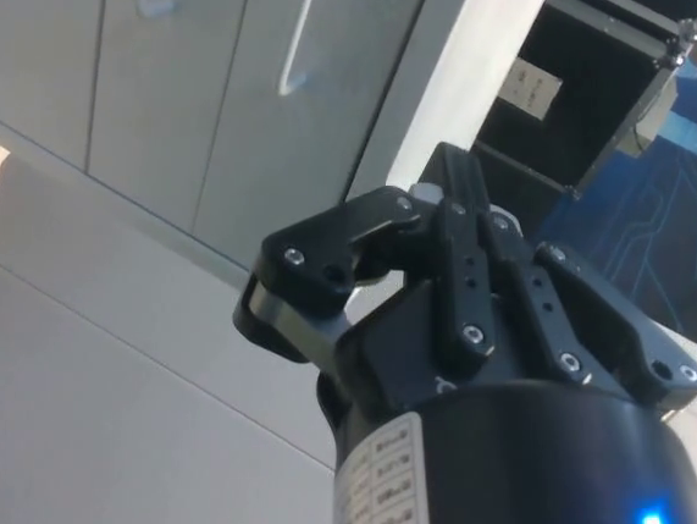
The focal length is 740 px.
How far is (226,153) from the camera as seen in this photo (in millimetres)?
403

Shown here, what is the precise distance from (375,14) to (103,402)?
1028 mm

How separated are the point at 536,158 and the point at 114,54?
99.75 inches

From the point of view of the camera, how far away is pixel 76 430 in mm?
1191

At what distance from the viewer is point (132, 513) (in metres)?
1.145

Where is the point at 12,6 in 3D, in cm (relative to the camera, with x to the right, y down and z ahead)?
(-18.5, -14.0, 41.7)

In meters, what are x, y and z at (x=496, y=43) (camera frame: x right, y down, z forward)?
(0.089, -0.132, 0.457)

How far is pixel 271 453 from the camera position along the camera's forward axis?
1.197 metres

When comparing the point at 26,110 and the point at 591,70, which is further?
the point at 591,70

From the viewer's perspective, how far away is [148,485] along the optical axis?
1163 mm

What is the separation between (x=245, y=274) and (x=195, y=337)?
86.5cm

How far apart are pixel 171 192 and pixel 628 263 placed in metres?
2.668

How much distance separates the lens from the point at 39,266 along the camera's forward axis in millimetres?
1292

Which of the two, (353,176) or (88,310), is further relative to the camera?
(88,310)

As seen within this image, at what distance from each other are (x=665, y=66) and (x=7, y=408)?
1890 mm

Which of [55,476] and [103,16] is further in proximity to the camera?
[55,476]

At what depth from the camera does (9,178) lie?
134.3 cm

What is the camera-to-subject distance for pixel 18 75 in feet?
1.444

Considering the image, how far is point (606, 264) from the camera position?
2.836 meters

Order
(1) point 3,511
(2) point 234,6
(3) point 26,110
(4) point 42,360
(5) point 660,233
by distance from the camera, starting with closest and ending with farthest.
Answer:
(2) point 234,6, (3) point 26,110, (1) point 3,511, (4) point 42,360, (5) point 660,233

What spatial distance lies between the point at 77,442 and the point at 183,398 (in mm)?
176

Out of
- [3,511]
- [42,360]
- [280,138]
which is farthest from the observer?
[42,360]

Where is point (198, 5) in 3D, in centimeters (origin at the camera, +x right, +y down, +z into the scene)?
(-7.3, -12.4, 36.7)
